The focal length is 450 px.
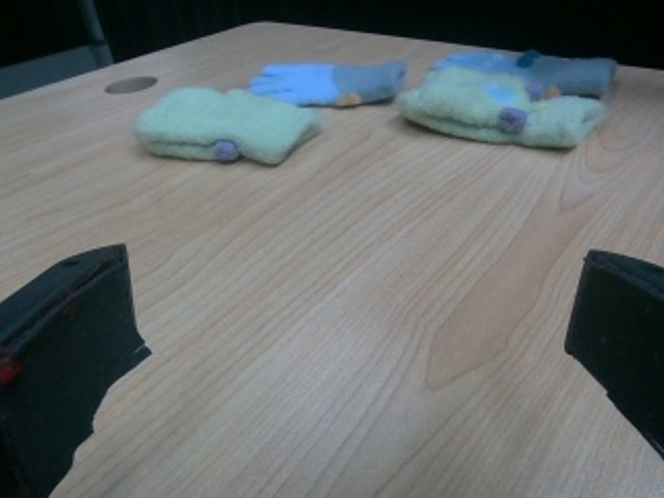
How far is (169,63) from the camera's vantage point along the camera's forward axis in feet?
1.55

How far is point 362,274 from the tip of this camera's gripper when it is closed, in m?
0.08

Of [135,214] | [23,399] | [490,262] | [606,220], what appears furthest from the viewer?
[135,214]

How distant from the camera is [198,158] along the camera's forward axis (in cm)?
28.4

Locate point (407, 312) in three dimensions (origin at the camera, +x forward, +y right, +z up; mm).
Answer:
(175, 29, -24)

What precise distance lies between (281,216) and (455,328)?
0.346 feet

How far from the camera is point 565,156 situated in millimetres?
269

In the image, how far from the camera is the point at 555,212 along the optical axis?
0.733 ft

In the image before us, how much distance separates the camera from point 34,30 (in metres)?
1.43

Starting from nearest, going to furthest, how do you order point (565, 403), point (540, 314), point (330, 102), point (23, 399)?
1. point (23, 399)
2. point (565, 403)
3. point (540, 314)
4. point (330, 102)

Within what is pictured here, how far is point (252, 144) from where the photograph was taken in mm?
270

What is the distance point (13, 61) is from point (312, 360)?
1.76 meters

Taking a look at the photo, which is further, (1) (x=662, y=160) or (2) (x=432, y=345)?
(1) (x=662, y=160)

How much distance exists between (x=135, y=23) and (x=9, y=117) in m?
1.39

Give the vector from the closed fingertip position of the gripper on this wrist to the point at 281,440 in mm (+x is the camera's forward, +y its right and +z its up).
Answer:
(21, -19, -50)

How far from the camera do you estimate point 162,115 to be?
0.949 ft

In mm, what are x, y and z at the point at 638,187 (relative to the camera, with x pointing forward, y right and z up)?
(238, 157, 31)

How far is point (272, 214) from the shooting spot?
0.23m

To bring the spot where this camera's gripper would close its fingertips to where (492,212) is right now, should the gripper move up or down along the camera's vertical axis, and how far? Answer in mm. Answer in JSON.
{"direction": "up", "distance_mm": 25}

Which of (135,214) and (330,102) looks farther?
(330,102)

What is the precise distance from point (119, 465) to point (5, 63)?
176.0 centimetres

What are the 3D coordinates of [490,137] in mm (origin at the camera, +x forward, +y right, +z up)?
(284, 98, 69)

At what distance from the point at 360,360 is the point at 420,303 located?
3.6 cm

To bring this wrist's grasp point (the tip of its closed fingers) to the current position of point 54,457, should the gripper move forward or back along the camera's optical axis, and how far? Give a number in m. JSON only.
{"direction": "back", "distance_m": 0.049}

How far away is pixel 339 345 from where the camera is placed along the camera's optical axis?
0.536 ft

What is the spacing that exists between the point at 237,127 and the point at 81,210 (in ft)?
0.34

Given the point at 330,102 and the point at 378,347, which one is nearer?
the point at 378,347
